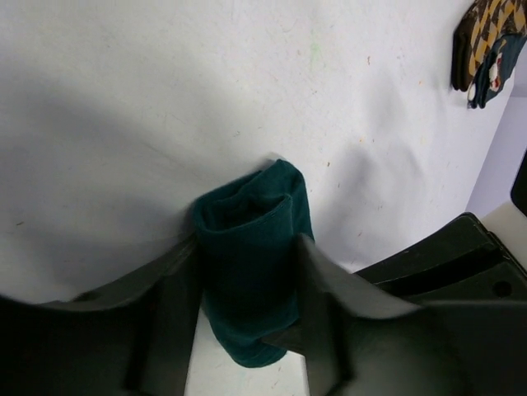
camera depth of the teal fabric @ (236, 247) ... 5.1 inches
